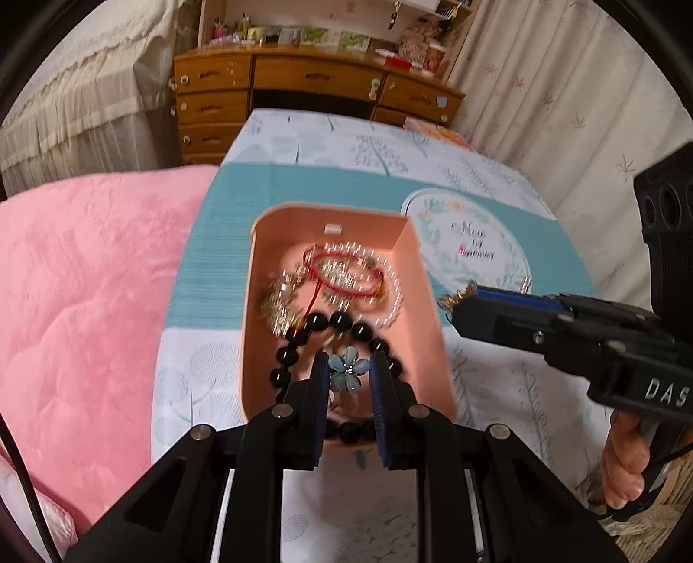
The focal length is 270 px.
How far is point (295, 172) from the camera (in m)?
0.30
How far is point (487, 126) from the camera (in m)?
0.76
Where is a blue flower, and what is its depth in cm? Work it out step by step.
Pixel: (345, 366)
Endpoints: (349, 346), (349, 392)
Span in pixels = 392 - 346 = 46 px
Real span ≈ 2.4 cm
Distance from the camera = focal length · real span / span in pixels = 270 · 2.4 / 46 = 14.1 cm
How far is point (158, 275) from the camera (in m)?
0.32
